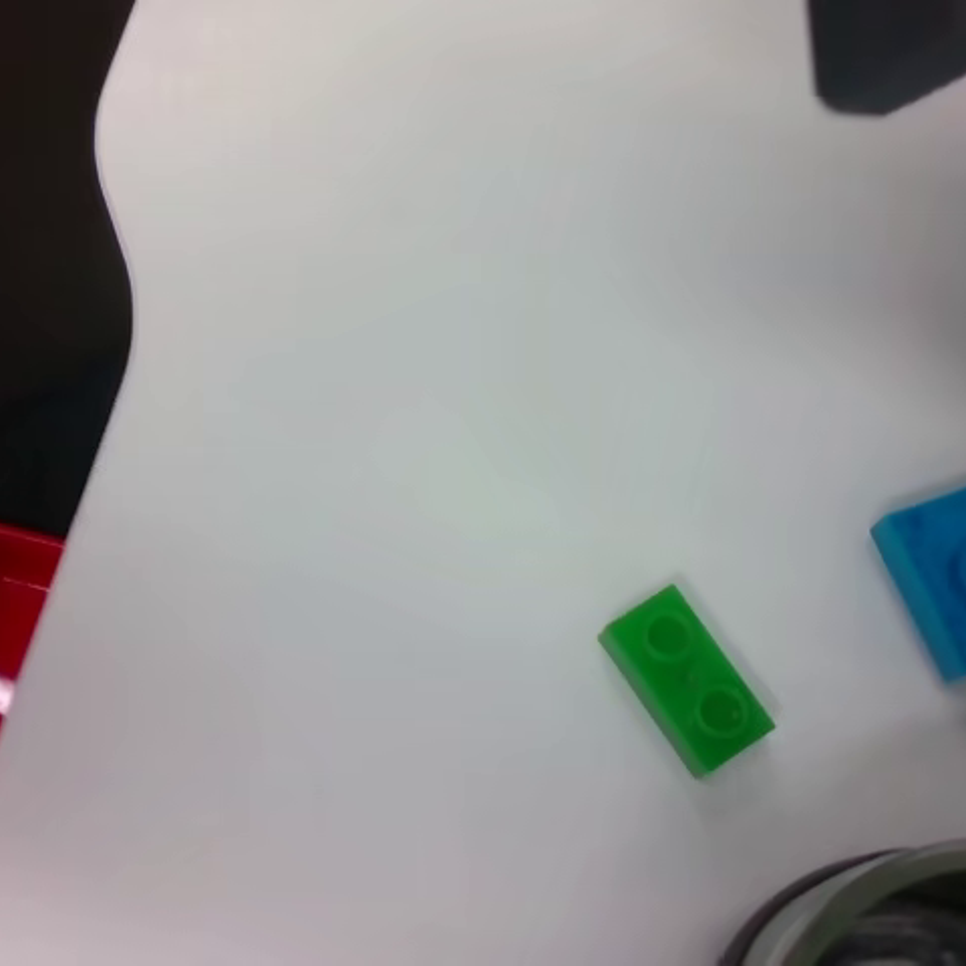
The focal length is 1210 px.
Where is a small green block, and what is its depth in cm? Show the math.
Location: (669, 655)
Edges: (635, 608), (736, 753)
Apparent size = sqrt((736 - 635)^2 + (753 - 608)^2) = 177 px
Actual size: about 3.2 cm
Depth = focal length * actual size / apparent size = 1210 * 3.2 / 177 = 21.9 cm
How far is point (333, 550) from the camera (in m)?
0.237
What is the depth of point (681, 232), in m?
0.266
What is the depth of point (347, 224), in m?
0.261
